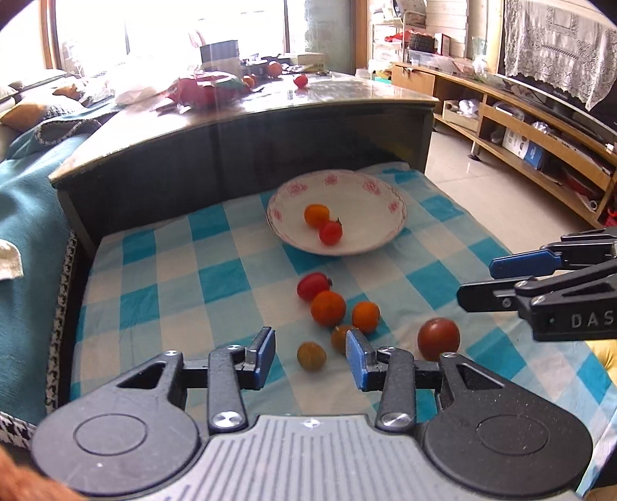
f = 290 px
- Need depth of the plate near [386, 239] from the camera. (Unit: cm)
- 32.2 centimeters
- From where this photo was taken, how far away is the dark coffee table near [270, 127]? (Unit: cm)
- 35.8 centimeters
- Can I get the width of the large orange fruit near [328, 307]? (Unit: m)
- 0.034 meters
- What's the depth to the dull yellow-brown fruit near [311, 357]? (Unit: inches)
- 9.3 inches
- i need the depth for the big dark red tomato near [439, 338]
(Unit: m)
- 0.223 meters
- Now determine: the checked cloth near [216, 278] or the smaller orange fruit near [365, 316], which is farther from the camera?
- the checked cloth
